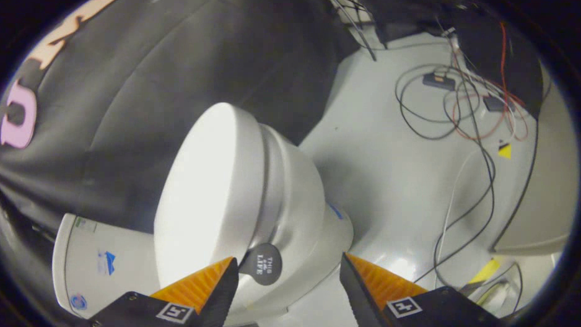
Query: Give the pixel coordinates of the pale grey floor. Write "missing" for anything that's not in the picture.
Result: (x=394, y=177)
Query: Given point (x=288, y=83) and point (x=298, y=140), return the one farther from the camera. Answer in a sentence.
Result: Point (x=298, y=140) is the farther one.
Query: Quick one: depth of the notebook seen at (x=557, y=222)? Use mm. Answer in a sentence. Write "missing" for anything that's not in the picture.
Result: missing
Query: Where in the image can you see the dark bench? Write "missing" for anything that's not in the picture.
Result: missing
